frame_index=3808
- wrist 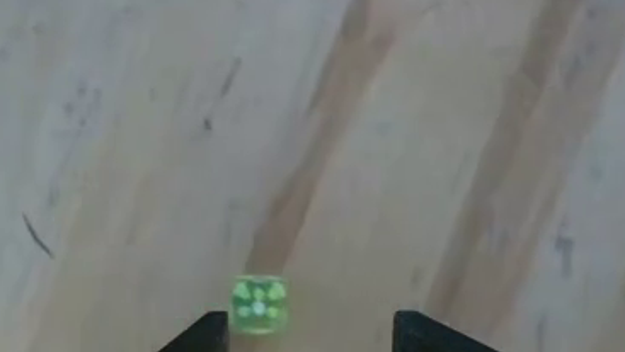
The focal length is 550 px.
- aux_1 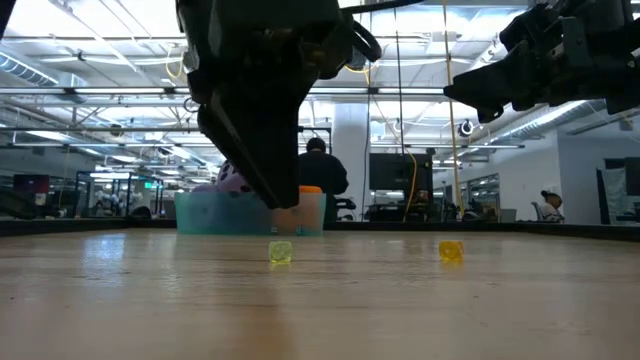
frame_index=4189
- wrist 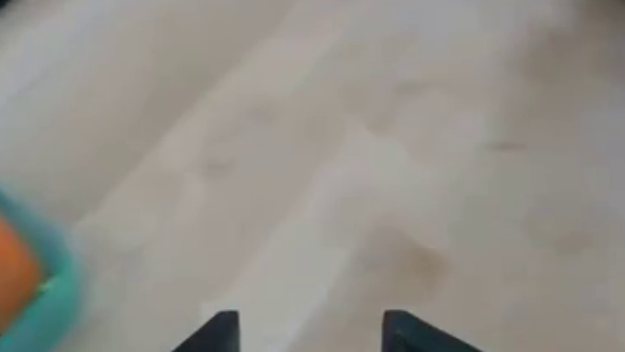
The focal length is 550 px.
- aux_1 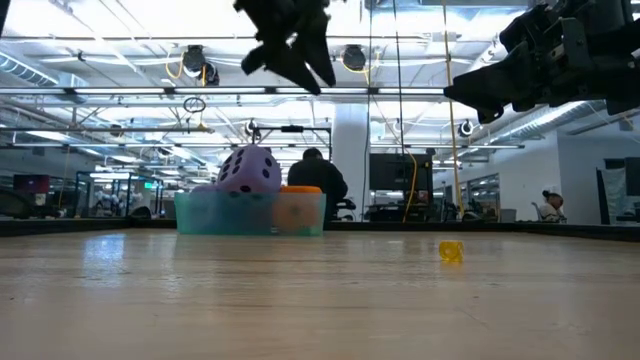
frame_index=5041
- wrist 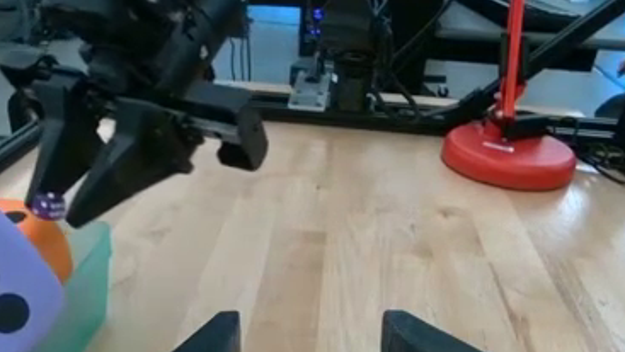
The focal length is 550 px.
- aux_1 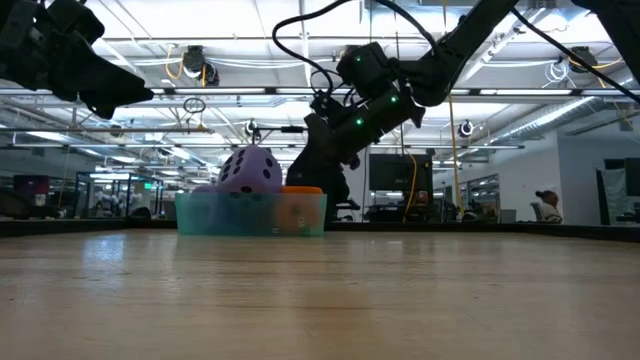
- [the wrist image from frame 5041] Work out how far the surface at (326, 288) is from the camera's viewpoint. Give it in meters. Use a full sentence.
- The surface at (326, 288) appears at a camera distance of 0.426 m.
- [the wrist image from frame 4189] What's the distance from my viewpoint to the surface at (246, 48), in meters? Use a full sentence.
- The image puts the surface at (246, 48) at a depth of 0.390 m.
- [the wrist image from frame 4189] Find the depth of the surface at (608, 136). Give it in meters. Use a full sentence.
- The scene depth at the surface at (608, 136) is 0.392 m.
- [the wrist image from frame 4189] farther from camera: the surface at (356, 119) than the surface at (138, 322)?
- yes
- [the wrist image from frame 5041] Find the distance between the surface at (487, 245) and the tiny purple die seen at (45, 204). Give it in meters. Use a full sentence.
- The direct distance between the surface at (487, 245) and the tiny purple die seen at (45, 204) works out to 0.373 m.
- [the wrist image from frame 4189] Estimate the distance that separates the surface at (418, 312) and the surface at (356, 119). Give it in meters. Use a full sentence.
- A string stretched from the surface at (418, 312) to the surface at (356, 119) would measure 0.132 m.
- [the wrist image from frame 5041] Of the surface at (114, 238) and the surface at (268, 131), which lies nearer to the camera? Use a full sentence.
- Of the surface at (114, 238) and the surface at (268, 131), nearest the camera position is the surface at (114, 238).
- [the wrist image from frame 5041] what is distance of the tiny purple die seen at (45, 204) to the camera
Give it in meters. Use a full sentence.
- As far as I can tell, the tiny purple die seen at (45, 204) is 0.307 m from the camera.
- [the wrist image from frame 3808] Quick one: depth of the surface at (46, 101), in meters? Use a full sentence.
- As far as I can tell, the surface at (46, 101) is 0.143 m from the camera.
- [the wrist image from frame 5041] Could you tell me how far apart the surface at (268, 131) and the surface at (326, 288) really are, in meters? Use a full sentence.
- A straight line from the surface at (268, 131) to the surface at (326, 288) would be 0.340 m long.
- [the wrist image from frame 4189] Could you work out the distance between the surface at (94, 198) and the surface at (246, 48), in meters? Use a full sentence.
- From the surface at (94, 198) to the surface at (246, 48) it is 0.148 m.
